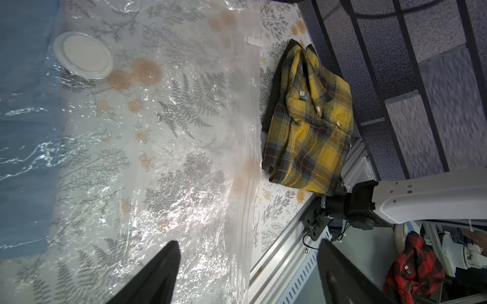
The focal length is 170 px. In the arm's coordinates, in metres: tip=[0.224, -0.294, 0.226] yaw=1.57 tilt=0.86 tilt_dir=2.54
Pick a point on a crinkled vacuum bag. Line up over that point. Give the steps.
Crinkled vacuum bag: pixel (139, 154)
Spot straight below the gripper: (172, 209)
Gap right in the picture: about -0.052 m
Gap up in the picture: about 0.077 m
Picture right, in the arm's axes = (cos(yaw), sin(yaw)) = (cos(1.57), sin(1.57)) = (0.001, 1.000)
Picture up, in the arm's axes = (-sin(yaw), cos(yaw)) = (-1.000, 0.001)
Move = gap right * picture right + gap up * picture up = -0.052 * (0.001, 1.000) + 0.077 * (-1.000, 0.001) = (-0.077, -0.052) m
Target = tip + move = (0.224, -0.294) + (-0.077, -0.052) = (0.147, -0.346) m
Length of the move = sqrt((-0.077)^2 + (-0.052)^2) = 0.093 m
Lined up already (within 0.02 m)? 0.093 >= 0.02, so no
